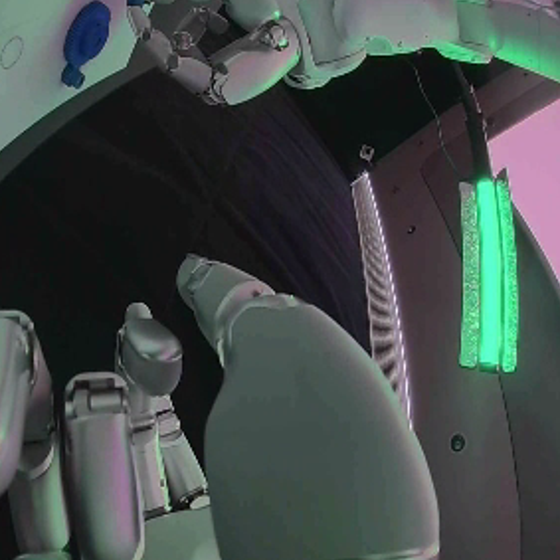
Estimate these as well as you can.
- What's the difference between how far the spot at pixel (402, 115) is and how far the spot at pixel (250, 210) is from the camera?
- 1.49 m
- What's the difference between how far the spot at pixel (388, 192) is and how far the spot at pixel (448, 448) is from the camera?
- 1.35 m
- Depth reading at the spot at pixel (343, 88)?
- 2.60 m
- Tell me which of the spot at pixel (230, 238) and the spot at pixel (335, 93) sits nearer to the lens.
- The spot at pixel (230, 238)
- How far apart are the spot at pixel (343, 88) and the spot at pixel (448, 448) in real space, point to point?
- 2.66 m
